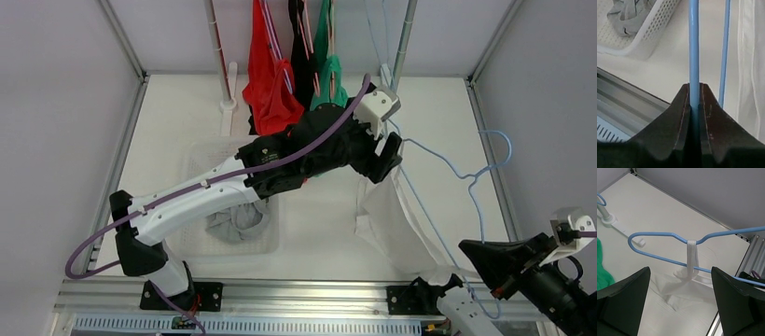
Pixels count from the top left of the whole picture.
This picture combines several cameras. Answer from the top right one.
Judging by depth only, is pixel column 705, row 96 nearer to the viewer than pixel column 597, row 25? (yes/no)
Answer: Yes.
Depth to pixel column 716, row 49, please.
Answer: 59.8 cm or so.
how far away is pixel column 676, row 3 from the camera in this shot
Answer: That's 66.6 cm.
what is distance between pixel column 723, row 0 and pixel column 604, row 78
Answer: It's about 32.3 cm.
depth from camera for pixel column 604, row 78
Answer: 67.9 cm from the camera.
